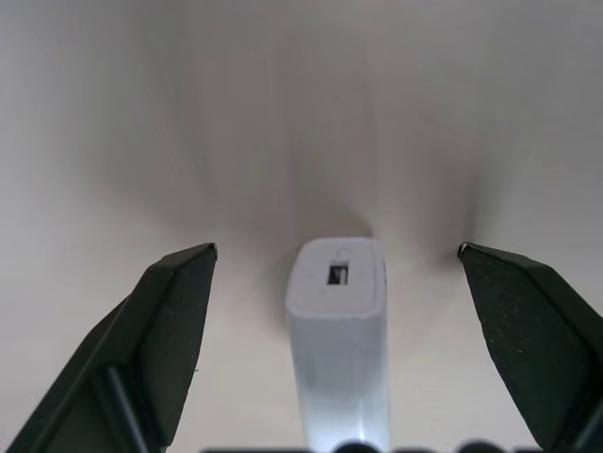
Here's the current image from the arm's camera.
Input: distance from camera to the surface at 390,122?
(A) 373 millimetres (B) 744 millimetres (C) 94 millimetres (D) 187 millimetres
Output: (C) 94 millimetres
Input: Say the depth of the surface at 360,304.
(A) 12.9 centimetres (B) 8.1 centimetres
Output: (B) 8.1 centimetres
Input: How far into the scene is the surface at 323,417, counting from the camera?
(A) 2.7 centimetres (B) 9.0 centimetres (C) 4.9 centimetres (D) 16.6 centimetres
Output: (B) 9.0 centimetres
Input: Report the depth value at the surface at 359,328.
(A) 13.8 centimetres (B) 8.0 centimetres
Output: (B) 8.0 centimetres
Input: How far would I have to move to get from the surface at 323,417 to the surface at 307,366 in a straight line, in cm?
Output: 1.5 centimetres
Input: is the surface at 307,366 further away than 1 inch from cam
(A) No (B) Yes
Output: (B) Yes
